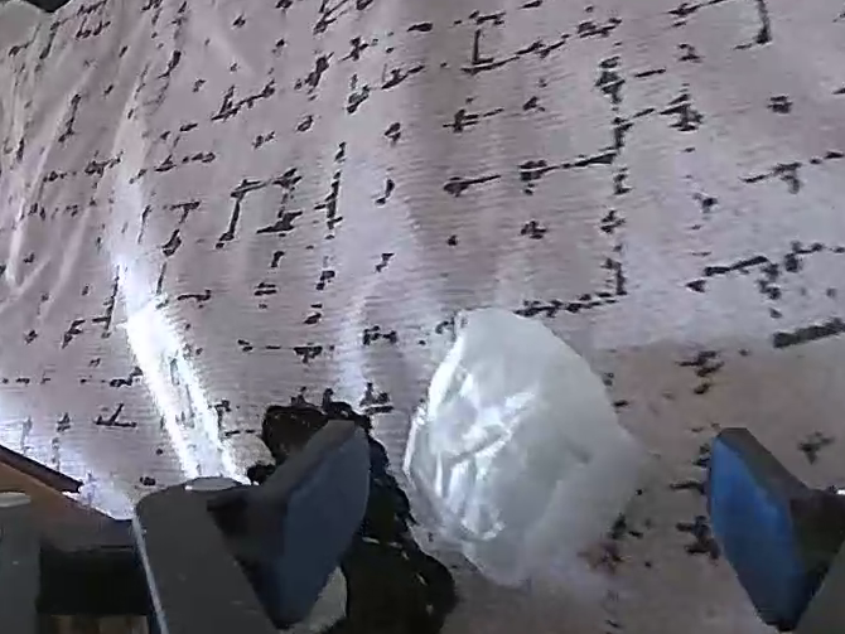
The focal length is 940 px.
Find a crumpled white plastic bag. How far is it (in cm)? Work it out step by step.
Pixel: (516, 463)
Edge pixels: (473, 567), (573, 349)
Span in the image = √((573 − 473)² + (567 − 349)²) = 240 px
Actual span ≈ 4.6 cm
Distance from the camera = focal length × actual span / span in the image = 940 × 4.6 / 240 = 18.0 cm
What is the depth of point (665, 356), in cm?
19.3
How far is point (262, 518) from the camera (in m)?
0.104
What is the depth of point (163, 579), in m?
0.074
